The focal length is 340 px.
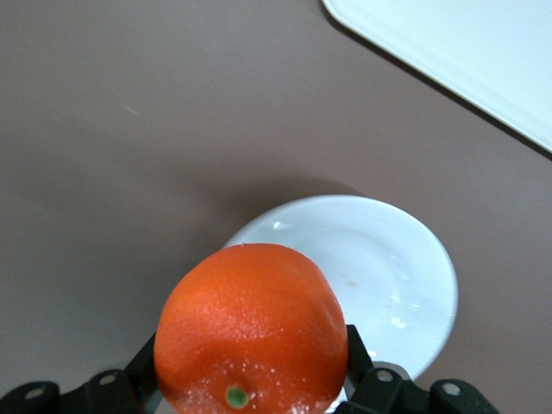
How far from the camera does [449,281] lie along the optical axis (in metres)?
0.29

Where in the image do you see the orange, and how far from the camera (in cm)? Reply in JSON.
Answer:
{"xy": [251, 328], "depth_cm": 11.4}

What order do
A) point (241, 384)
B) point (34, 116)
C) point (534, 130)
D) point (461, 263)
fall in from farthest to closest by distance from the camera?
1. point (461, 263)
2. point (534, 130)
3. point (34, 116)
4. point (241, 384)

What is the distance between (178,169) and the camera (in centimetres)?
28.1

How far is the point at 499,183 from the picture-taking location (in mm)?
302

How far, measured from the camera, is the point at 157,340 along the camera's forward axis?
0.13 metres

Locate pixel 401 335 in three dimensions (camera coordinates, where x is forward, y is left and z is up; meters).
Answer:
(0.316, -0.117, -0.118)

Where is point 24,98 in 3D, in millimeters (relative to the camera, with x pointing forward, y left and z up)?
(256, 197, 87)

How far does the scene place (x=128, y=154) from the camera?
0.28 m

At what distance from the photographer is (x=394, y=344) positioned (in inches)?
12.60

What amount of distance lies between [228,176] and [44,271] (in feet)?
0.63

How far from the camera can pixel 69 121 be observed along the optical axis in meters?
0.26

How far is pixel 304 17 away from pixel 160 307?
283mm

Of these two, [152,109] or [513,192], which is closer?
[152,109]

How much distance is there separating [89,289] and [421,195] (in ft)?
1.04

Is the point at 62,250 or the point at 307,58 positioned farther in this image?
the point at 62,250

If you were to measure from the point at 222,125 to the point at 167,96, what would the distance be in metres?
0.05

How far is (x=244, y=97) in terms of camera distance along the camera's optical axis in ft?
0.88
